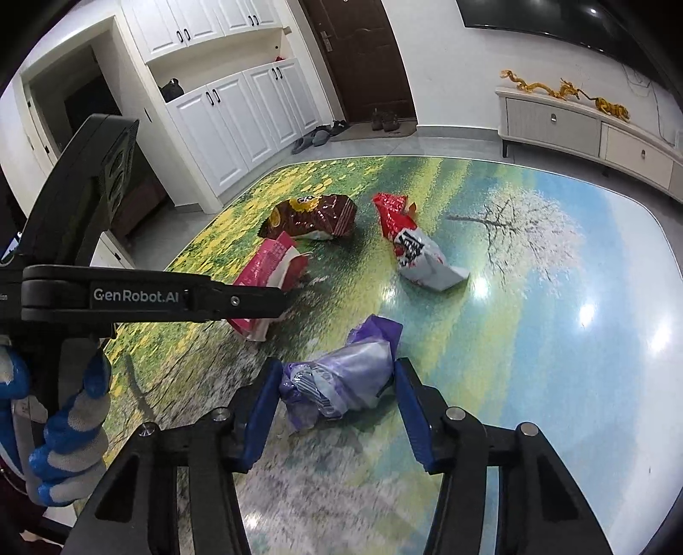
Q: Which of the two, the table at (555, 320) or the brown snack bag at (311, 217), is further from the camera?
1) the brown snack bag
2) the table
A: 1
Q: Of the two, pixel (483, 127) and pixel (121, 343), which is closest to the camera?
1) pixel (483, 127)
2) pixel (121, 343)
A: 2
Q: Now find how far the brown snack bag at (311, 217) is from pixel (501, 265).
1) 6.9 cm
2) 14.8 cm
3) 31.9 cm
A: 2
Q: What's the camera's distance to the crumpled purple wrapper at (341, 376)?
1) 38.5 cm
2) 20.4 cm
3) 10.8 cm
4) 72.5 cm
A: 3
